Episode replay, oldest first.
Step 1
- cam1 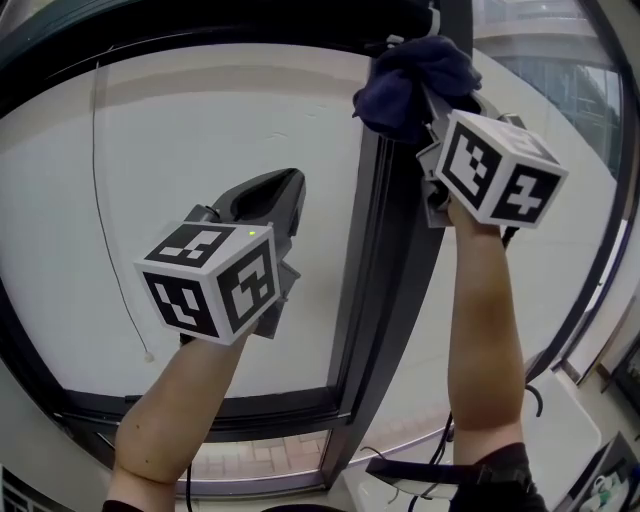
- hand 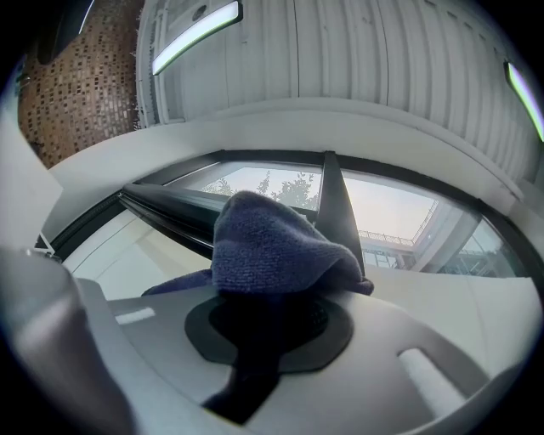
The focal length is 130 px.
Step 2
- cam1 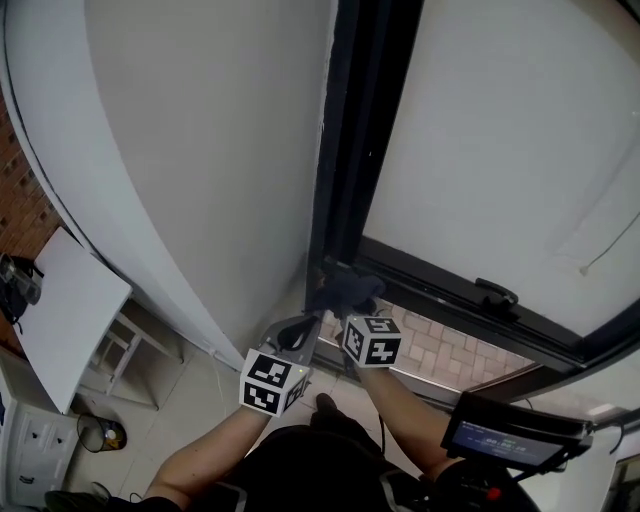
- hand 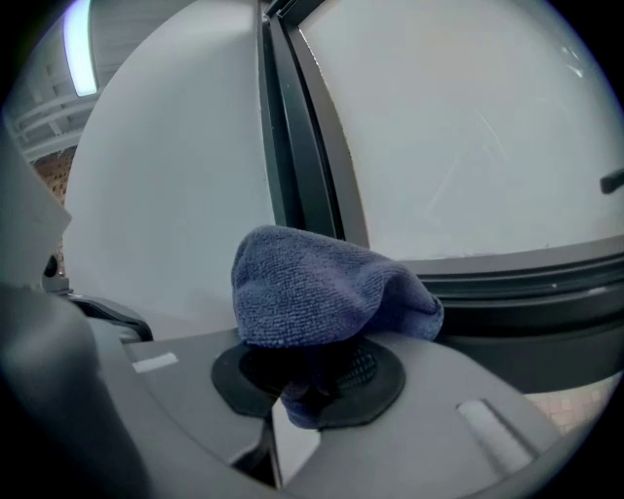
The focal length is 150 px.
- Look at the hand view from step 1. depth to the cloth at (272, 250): 7.3 cm
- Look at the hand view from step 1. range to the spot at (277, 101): 79.9 cm
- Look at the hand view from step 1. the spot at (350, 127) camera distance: 67.2 cm
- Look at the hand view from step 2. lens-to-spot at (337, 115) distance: 19.5 cm
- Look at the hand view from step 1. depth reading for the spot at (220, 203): 21.0 cm
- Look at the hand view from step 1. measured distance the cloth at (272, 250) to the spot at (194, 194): 24.9 cm
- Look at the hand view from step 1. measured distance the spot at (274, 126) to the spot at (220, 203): 91.3 cm
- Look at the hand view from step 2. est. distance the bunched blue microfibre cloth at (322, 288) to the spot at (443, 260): 15.6 cm
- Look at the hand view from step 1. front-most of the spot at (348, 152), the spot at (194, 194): The spot at (194, 194)
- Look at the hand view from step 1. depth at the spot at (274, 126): 85.1 cm
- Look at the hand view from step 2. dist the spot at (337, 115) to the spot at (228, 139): 17.7 cm
